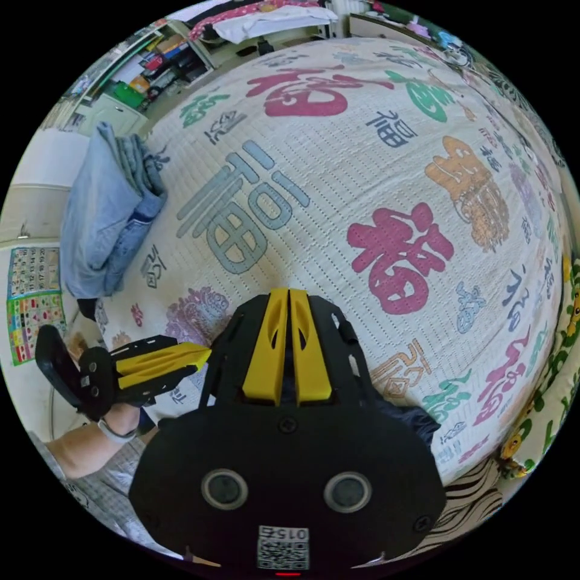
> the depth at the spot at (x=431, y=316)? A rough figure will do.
~0.15 m
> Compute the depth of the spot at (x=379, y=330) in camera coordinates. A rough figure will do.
~0.16 m
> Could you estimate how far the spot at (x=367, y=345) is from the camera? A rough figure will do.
~0.16 m
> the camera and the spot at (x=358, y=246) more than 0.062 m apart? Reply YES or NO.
YES
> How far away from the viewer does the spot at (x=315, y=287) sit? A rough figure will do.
~0.17 m
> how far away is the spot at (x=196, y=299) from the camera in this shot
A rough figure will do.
~0.19 m
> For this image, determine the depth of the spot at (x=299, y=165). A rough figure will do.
~0.15 m
